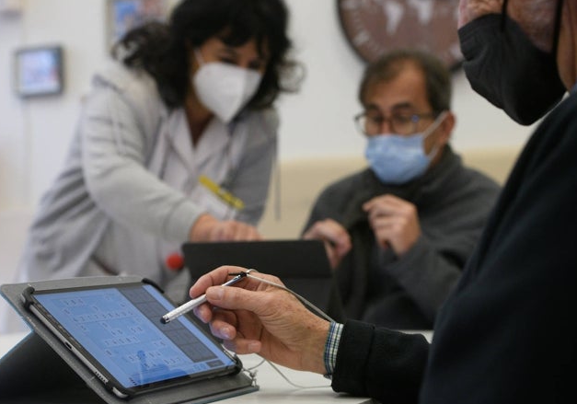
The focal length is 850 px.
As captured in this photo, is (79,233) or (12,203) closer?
(79,233)

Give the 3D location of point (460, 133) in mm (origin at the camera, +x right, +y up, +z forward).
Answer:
(604, 239, 2996)

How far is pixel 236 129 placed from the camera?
2.41 m

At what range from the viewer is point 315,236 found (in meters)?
2.15

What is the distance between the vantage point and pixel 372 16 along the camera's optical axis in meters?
3.15

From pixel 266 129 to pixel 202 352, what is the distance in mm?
1432

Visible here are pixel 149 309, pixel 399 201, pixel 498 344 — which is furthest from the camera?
pixel 399 201

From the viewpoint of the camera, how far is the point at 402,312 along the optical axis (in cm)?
207

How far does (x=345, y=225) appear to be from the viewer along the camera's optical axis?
7.26ft

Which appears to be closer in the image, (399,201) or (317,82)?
(399,201)

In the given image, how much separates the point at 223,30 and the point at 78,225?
634mm

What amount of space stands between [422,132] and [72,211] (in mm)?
959

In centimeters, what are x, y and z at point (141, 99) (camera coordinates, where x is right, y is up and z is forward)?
(-38, 26, 219)

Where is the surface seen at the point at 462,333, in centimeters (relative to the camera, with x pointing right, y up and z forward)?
(14, -11, 69)

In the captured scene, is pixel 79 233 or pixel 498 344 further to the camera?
pixel 79 233

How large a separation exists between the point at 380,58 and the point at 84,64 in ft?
5.82

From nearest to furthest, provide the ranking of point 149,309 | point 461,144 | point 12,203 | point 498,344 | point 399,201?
point 498,344, point 149,309, point 399,201, point 461,144, point 12,203

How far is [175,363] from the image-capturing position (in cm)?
101

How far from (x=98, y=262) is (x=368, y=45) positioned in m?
1.42

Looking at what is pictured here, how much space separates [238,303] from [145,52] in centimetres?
145

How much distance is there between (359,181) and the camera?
2385 millimetres

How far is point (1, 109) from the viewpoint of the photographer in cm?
386

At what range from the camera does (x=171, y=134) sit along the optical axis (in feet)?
7.40
